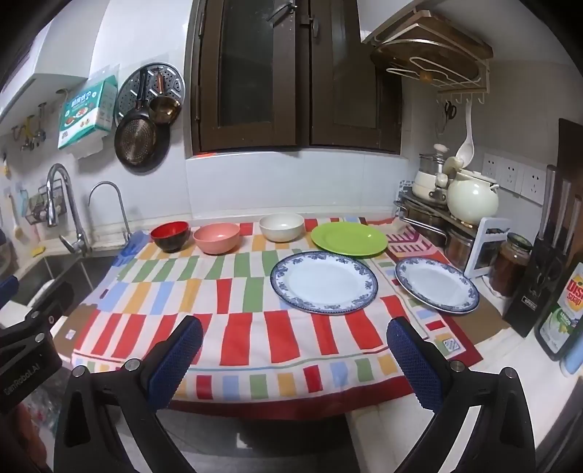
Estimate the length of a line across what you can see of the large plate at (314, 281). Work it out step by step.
Actual size ≈ 19.7 cm
Edge pixels: (271, 274), (377, 290)
Size in pixels = √((377 - 271)² + (290 - 274)²) = 107 px
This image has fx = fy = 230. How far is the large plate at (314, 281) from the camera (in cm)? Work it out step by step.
Distance from the camera = focal length × actual size / size in pixels = 230 × 19.7 / 107 = 42.3 cm
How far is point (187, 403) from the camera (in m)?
0.204
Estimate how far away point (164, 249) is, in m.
0.501
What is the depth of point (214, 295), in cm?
38.0
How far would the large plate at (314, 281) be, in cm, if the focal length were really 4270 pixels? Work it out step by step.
Distance from the camera = focal length × actual size / size in pixels = 4270 × 19.7 / 107 = 786.2 cm
